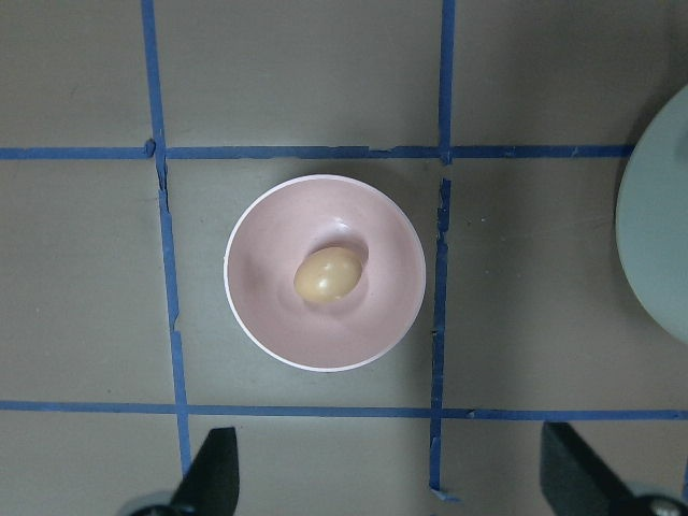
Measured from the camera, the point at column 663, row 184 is 0.37 meters away.
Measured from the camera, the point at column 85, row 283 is 0.45 meters away.
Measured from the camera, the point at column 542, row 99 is 0.40 meters away.
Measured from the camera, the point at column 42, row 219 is 0.44 meters away.
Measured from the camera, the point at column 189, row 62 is 0.40 meters away.
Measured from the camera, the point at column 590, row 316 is 0.43 meters away.
